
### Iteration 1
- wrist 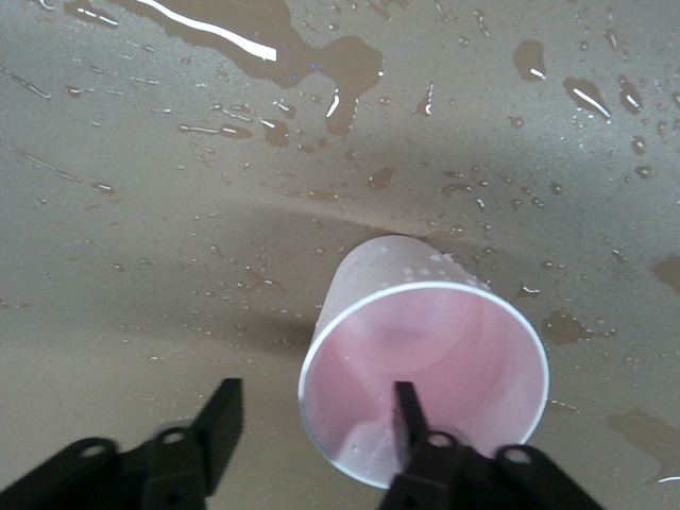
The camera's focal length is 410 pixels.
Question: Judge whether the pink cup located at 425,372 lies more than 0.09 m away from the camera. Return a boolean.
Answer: True

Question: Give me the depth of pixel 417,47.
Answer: Around 0.168 m

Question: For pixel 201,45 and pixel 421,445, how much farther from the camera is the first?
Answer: Around 0.055 m


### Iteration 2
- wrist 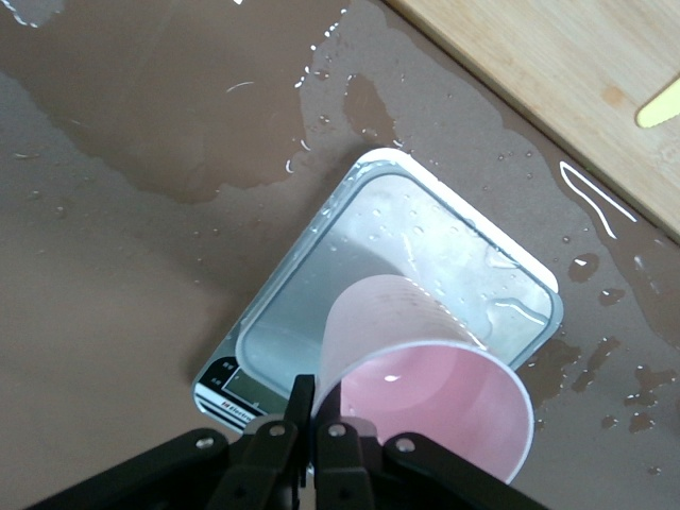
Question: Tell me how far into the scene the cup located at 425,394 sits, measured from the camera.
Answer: Around 0.190 m

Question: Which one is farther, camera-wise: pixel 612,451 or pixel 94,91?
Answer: Pixel 612,451

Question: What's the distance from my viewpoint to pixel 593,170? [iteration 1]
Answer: Around 0.186 m

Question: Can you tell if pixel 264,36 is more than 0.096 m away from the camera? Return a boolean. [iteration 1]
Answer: True

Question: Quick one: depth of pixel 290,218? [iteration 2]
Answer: Around 0.246 m

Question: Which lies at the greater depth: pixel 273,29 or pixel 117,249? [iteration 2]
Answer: Pixel 117,249

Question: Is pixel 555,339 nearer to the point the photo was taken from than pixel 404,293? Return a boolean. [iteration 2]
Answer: False

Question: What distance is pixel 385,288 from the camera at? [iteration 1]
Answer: Around 0.115 m

